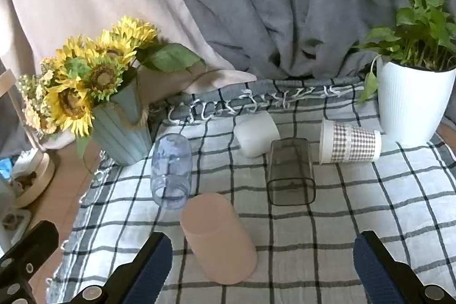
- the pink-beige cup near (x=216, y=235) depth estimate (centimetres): 27.0
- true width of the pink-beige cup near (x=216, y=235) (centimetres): 6.2
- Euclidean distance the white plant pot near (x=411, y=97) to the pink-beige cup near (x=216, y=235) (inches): 13.4
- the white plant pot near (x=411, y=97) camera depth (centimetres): 38.0
